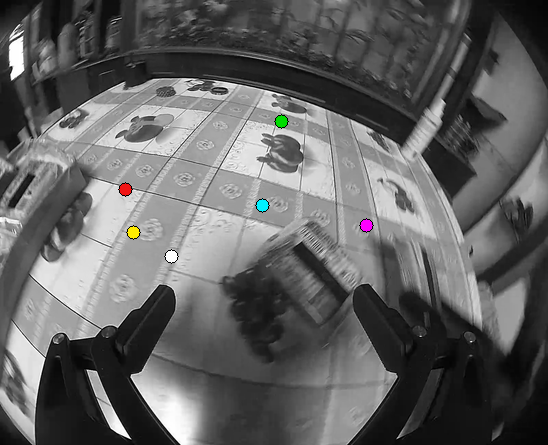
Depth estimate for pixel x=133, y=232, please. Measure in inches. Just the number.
6.4
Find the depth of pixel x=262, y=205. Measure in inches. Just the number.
8.3
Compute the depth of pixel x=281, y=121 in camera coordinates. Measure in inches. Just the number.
12.9
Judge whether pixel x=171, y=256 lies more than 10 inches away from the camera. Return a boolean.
false
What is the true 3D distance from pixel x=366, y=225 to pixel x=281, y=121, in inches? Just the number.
8.7
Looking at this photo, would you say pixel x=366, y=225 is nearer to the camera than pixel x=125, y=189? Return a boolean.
false
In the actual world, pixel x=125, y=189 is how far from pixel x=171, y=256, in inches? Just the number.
3.9
